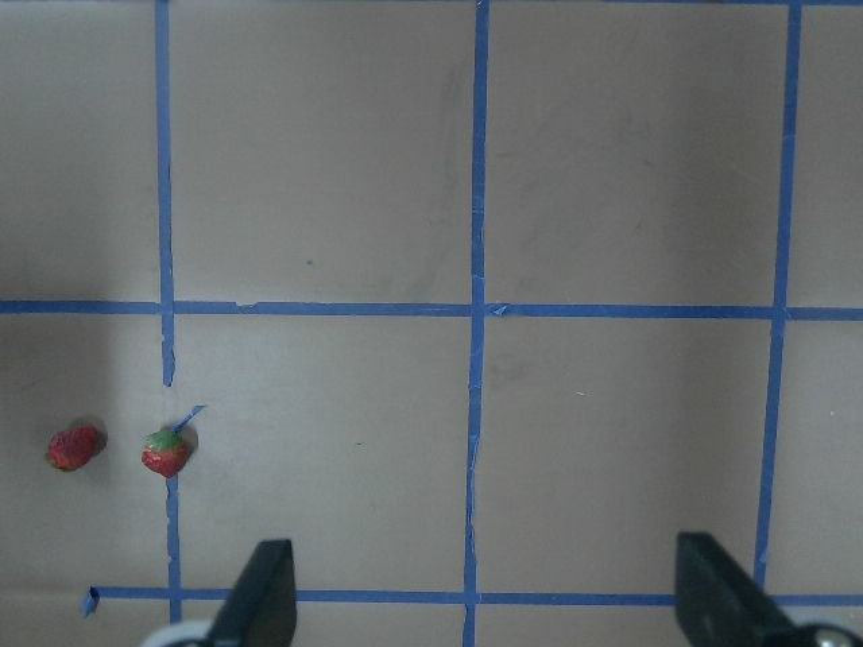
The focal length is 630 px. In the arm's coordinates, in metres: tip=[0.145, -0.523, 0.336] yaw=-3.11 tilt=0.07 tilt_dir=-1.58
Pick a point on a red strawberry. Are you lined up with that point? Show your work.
Red strawberry: at (73, 448)
Where the gripper would land: (452, 383)
Offset right in the picture ~ -0.291 m
Offset up in the picture ~ -0.041 m
Picture right, in the arm's axes = (cos(yaw), sin(yaw)) = (cos(-3.11), sin(-3.11)) = (-1.000, -0.032)
Picture up, in the arm's axes = (-sin(yaw), cos(yaw)) = (0.032, -1.000)
Move = offset right * picture right + offset up * picture up = -0.291 * (-1.000, -0.032) + (-0.041) * (0.032, -1.000) = (0.290, 0.050) m
Goal = tip + move = (0.145, -0.523) + (0.290, 0.050) = (0.435, -0.473) m
Length of the move = sqrt(0.290**2 + 0.050**2) = 0.294 m
Lined up (within 0.02 m)? 0.294 >= 0.02, so no
